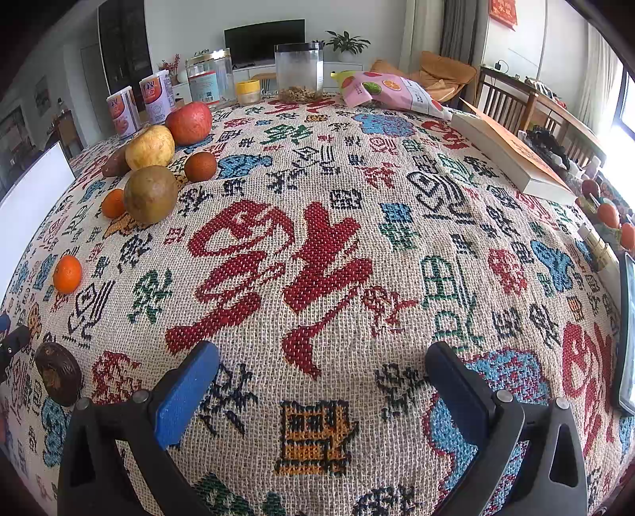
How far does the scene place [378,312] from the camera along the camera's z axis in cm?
12.1

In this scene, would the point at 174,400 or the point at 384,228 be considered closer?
the point at 174,400

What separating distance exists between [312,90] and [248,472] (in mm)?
473

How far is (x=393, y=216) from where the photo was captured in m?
0.17

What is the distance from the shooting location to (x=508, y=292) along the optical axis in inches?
4.93

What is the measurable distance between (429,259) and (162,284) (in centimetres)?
16.7

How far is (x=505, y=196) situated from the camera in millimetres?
191

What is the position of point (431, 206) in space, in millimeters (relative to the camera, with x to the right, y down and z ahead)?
(85, -51, 172)

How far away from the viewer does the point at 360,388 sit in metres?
0.10

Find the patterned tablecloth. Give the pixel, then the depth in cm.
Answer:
(318, 258), 14.2 cm

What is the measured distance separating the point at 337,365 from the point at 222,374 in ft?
0.18

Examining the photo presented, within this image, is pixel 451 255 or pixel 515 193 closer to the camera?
pixel 451 255

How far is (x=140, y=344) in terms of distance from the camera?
10.7 cm

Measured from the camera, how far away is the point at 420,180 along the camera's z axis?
0.18 m

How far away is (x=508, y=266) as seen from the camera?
138mm

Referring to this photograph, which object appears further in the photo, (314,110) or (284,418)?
(314,110)

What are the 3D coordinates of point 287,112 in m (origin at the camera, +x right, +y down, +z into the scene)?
(-0.052, -0.244, 0.312)

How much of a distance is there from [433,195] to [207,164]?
0.636ft
